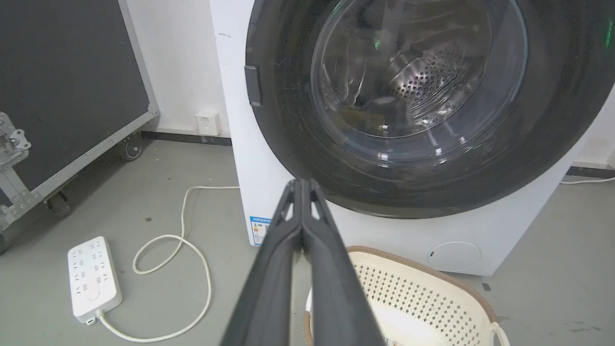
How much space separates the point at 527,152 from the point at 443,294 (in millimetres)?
306

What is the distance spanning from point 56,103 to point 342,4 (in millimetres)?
867

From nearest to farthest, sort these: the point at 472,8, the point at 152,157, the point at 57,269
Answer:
the point at 472,8
the point at 57,269
the point at 152,157

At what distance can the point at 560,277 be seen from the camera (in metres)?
0.643

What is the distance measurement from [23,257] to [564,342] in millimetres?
1413

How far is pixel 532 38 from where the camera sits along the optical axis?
312mm

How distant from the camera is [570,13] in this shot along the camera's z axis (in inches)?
11.09

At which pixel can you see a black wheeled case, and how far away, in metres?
(52, 68), 0.682 metres

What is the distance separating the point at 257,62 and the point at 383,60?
0.665 ft

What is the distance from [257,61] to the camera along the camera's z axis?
379mm

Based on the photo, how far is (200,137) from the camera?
4.028 feet

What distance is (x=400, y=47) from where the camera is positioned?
394mm

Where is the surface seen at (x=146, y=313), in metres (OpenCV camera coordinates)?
(-0.374, 0.328, 0.578)

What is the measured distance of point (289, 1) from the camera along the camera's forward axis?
0.334 meters

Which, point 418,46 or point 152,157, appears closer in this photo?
point 418,46

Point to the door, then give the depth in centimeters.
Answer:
(417, 68), 40.9 centimeters

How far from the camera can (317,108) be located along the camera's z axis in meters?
0.446

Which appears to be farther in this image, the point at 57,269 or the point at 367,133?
the point at 57,269

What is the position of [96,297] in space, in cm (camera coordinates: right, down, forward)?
(-49.6, 29.3, 57.7)
